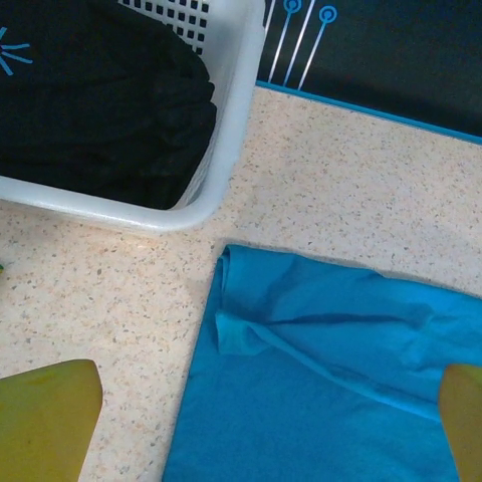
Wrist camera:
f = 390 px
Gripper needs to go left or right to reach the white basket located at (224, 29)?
left
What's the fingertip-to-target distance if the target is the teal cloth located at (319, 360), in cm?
24.1 cm
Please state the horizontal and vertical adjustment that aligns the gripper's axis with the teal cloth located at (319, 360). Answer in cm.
4.2 cm right, then 16.1 cm down
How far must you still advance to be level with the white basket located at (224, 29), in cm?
34.4 cm
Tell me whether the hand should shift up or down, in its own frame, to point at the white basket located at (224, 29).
up
